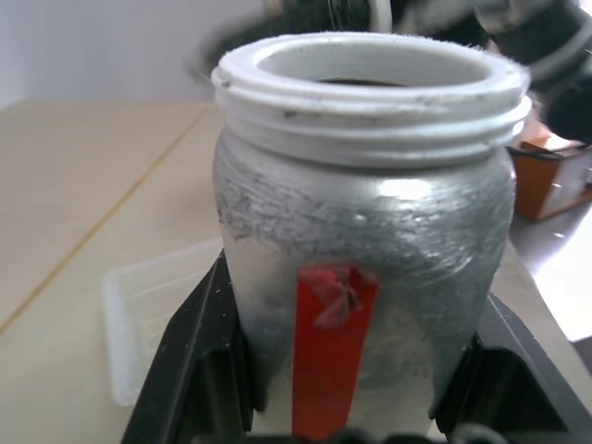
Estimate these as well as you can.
How far are the surface at (x=450, y=376) and the surface at (x=296, y=423) from each other? Measure in inches.
=> 1.1
Estimate the camera's range to the surface at (x=581, y=71). Measure in inches.
=> 9.8
What's the depth of the surface at (x=264, y=166) in this frame? Measure in inches.
=> 2.1
The surface at (x=370, y=39) — depth? Measure in inches.
=> 2.5
Are the camera and the surface at (x=413, y=403) separated by more than 4.7 in? Yes or no?
=> no
What distance separates the surface at (x=274, y=365) from the camera? Measure in inches.
=> 2.4
